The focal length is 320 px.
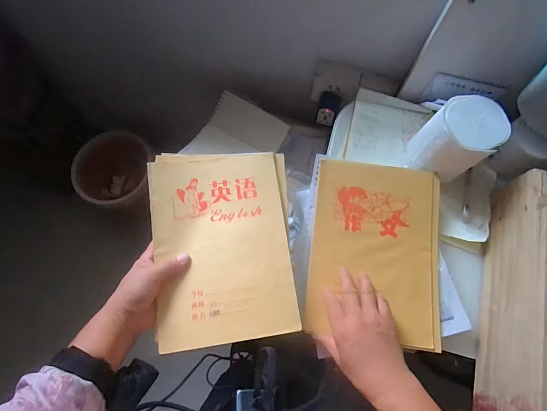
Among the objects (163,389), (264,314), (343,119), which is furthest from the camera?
(163,389)

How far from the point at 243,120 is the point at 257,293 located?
1.533 feet

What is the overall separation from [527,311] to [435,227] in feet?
0.485

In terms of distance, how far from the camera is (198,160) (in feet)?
1.544

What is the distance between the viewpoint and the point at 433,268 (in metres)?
0.464

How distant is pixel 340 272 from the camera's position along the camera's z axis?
45.9cm

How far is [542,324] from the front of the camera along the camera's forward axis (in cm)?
36.1

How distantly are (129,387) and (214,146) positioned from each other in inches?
20.68

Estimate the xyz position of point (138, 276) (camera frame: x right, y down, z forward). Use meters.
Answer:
(-0.172, 0.090, 0.403)

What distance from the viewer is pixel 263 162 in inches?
18.69

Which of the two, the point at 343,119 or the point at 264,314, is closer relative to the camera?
the point at 264,314

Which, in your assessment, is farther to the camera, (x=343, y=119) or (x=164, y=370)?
(x=164, y=370)

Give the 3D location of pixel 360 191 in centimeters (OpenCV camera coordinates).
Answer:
(13.4, -2.2, 49.1)

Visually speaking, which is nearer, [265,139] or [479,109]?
[479,109]

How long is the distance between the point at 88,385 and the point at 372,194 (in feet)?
1.417

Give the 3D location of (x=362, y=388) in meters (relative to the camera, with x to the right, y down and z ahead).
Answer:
(0.099, 0.204, 0.354)

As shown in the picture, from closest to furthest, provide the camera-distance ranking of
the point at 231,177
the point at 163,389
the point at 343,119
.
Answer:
1. the point at 231,177
2. the point at 343,119
3. the point at 163,389

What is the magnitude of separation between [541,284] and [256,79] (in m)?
0.630

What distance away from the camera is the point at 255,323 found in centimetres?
41.2

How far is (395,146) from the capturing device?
546 mm

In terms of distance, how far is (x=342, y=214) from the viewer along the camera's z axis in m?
0.480

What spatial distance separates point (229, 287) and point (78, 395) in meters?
0.190

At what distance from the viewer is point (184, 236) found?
0.438 meters
